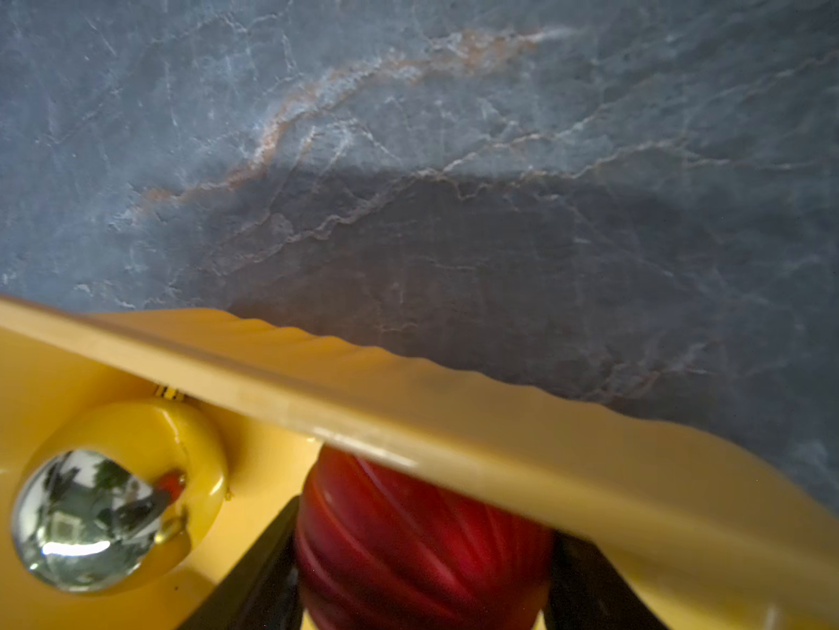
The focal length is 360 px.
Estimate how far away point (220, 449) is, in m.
0.13
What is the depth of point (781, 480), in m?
0.09
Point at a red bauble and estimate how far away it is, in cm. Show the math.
Location: (422, 567)
Opposite edges: (295, 533), (534, 621)
Size in pixels = sqrt((534 - 295)^2 + (621 - 533)^2) = 255 px
Actual size ≈ 4.7 cm
Distance from the camera = focal length * actual size / size in pixels = 360 * 4.7 / 255 = 6.6 cm
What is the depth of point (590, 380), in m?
0.10
